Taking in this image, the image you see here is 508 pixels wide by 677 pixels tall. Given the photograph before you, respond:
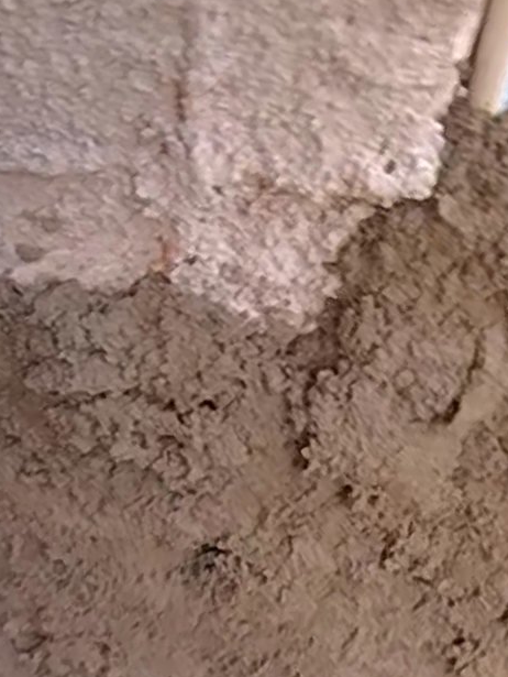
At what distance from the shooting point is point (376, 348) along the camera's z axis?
0.290 meters

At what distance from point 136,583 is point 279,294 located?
0.203 m

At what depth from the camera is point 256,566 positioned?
396 millimetres

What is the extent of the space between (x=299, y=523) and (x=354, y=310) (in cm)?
13.5

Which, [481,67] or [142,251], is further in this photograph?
[142,251]

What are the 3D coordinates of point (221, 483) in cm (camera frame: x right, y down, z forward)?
(-1.5, 6.5, 35.9)

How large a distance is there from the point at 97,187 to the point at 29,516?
0.194 m

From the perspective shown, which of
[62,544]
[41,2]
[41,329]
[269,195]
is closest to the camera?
[41,2]

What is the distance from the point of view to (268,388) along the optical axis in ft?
1.034

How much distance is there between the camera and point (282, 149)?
245 mm

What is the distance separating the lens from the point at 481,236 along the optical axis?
0.249 m

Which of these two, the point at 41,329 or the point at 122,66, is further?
the point at 41,329

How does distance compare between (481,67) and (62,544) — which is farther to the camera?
(62,544)

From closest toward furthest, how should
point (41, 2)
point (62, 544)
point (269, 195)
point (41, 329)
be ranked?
point (41, 2) < point (269, 195) < point (41, 329) < point (62, 544)

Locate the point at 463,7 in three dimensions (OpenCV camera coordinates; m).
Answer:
(0.063, -0.099, 0.208)

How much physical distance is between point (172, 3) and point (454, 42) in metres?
0.088

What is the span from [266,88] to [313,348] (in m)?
0.116

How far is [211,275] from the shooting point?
288 millimetres

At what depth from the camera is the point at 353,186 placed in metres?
0.251

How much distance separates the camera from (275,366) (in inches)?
12.25

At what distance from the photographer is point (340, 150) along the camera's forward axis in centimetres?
24.3

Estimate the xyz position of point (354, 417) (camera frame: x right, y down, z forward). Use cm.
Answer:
(4.1, 3.0, 31.1)

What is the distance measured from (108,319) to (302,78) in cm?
12.7
